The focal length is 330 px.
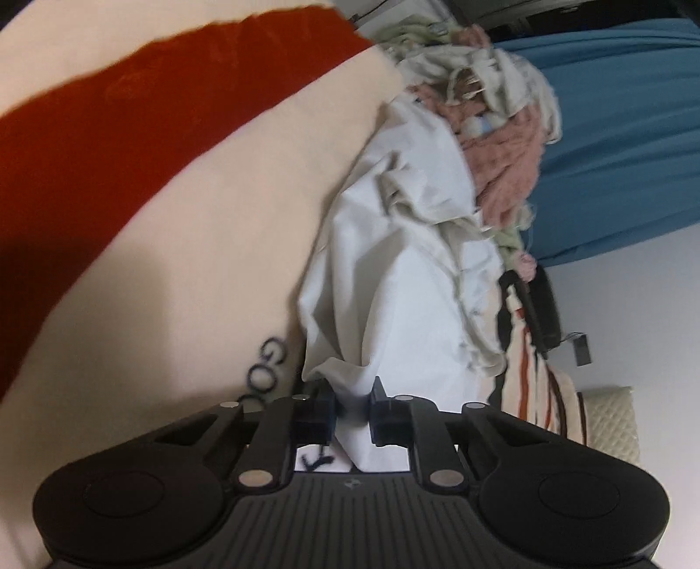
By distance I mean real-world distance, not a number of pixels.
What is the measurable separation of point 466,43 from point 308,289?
116.9cm

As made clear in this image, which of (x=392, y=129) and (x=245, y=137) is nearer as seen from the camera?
(x=245, y=137)

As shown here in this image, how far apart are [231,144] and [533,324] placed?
1.430 meters

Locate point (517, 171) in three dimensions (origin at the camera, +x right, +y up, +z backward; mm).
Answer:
(555, 456, -948)

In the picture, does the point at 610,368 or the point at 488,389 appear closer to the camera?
the point at 488,389

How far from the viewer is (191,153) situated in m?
0.135

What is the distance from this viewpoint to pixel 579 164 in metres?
1.297

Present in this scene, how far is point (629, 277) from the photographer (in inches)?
57.62

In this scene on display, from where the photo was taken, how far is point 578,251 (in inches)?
68.84

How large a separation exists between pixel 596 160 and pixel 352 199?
179.3 centimetres

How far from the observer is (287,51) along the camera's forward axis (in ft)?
0.694

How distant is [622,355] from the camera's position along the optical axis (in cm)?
129.5

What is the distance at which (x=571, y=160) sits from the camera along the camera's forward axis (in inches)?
51.63

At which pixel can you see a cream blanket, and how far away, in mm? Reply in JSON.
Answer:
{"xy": [210, 245], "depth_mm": 134}

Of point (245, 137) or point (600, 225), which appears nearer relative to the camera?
point (245, 137)

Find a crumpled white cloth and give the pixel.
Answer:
(394, 280)

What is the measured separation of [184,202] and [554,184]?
1.872m

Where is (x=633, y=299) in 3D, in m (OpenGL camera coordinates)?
(1.636, 0.031, -1.387)

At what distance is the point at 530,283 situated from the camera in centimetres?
176.4
